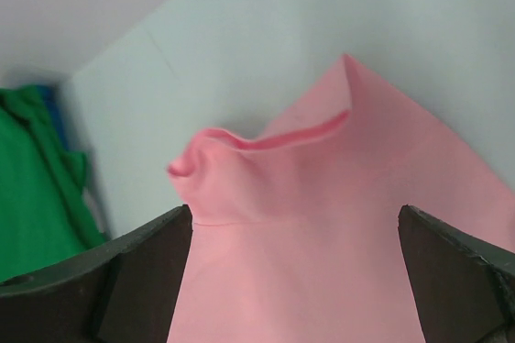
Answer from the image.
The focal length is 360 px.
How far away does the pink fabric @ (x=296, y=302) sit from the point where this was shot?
9.1 inches

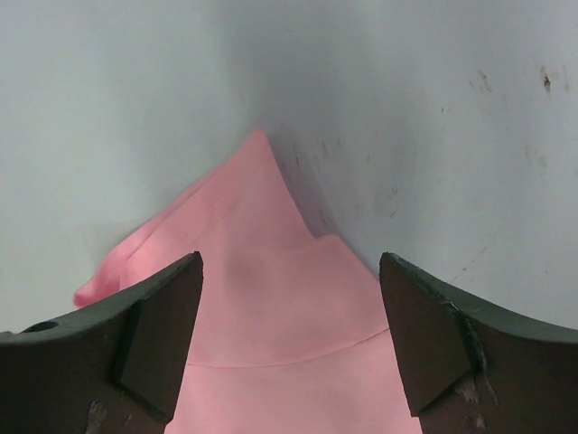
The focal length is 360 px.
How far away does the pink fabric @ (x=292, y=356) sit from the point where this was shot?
7.7 inches

